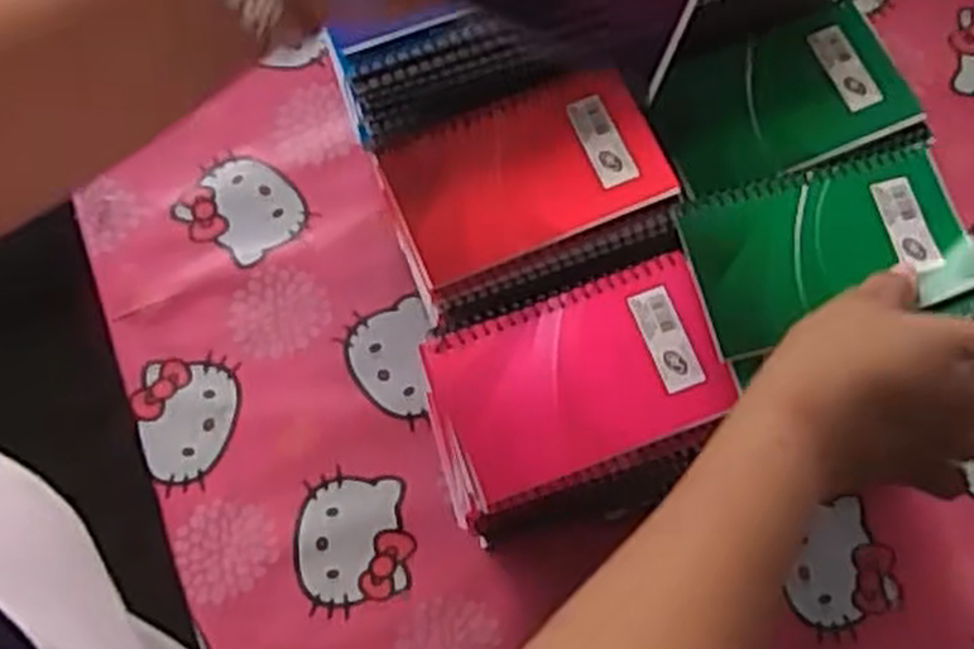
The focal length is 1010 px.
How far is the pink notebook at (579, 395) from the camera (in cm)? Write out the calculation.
Edges: (443, 476), (734, 369)
True size ≈ 14.6 cm
Size in the image = sqrt((734 - 443)^2 + (476 - 369)^2) = 310 px
Depth = focal length * true size / size in the image = 1010 * 14.6 / 310 = 47.6 cm
